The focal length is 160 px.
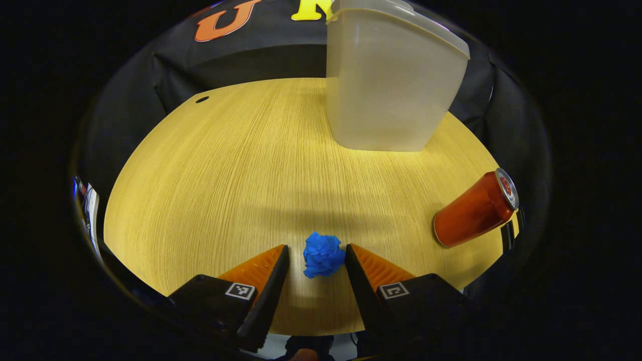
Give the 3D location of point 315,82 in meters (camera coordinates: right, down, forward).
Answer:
(-0.013, -0.387, 0.430)

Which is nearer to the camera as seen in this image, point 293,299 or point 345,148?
point 293,299

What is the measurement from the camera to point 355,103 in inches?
6.57

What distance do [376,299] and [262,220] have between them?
13.7 centimetres

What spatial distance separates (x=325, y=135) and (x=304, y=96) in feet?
0.651

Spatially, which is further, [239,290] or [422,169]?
[422,169]

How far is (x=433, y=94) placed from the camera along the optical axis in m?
0.138

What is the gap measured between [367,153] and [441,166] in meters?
0.139

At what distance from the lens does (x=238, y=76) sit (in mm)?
433

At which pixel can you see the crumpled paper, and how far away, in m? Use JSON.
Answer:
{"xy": [323, 260], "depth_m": 0.125}

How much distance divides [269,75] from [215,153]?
0.484 m

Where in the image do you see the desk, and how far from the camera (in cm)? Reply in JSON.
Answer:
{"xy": [230, 170], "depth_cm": 19.7}

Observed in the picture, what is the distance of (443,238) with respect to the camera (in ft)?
0.442

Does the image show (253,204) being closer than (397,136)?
Yes

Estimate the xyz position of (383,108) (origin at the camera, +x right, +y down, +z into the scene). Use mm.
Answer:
(81, -109, 169)

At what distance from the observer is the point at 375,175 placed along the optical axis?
202 millimetres

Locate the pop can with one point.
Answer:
(474,210)

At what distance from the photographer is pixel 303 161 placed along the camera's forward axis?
211 mm

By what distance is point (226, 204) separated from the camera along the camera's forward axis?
0.168 metres

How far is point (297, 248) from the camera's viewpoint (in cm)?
14.5

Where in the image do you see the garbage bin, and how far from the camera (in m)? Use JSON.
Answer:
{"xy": [391, 90], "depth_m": 0.144}
